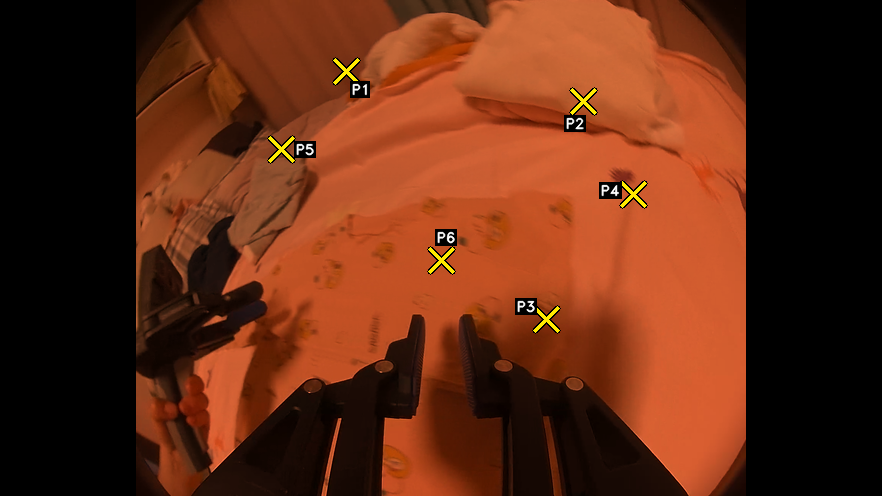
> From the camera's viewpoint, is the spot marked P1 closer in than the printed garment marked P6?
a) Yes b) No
b
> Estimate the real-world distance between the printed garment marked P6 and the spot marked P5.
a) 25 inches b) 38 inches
b
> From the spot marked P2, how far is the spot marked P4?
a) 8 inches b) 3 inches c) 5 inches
c
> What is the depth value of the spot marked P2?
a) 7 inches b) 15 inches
a
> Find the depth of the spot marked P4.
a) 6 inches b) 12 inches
a
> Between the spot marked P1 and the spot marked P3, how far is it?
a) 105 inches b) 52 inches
b
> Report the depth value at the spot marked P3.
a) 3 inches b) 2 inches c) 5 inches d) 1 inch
c
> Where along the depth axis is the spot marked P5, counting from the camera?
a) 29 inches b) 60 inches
a
